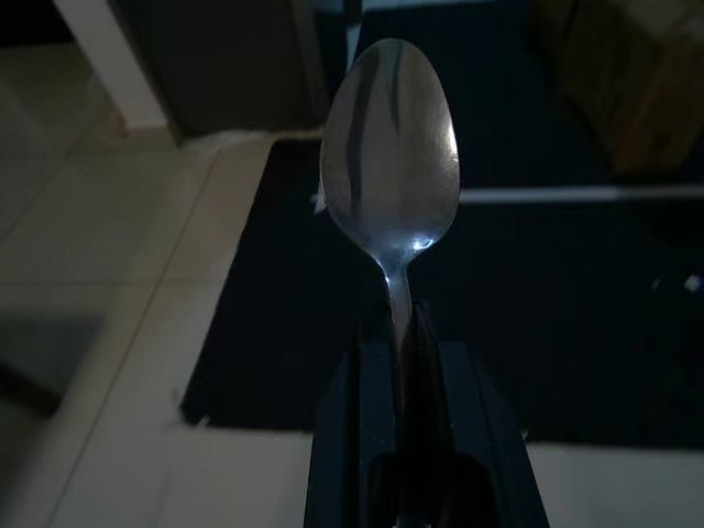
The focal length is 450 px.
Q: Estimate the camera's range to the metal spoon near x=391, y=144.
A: Its depth is about 120 mm.
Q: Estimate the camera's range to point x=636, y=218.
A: Its depth is about 969 mm.
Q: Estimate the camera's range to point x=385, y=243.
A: Its depth is about 120 mm.
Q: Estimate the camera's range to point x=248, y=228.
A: Its depth is about 1109 mm.
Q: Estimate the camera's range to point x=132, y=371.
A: Its depth is about 896 mm.
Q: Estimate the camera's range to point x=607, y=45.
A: Its depth is about 1031 mm.
